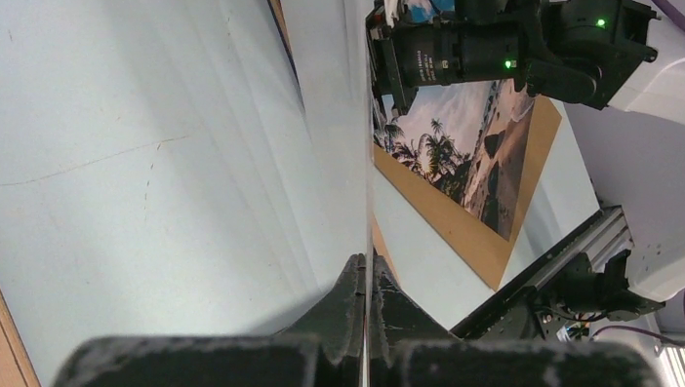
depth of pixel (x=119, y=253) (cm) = 35
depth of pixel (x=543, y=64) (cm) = 32
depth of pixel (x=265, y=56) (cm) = 46
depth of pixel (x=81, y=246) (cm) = 34
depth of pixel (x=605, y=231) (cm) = 78
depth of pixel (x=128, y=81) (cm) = 38
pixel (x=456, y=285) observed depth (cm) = 54
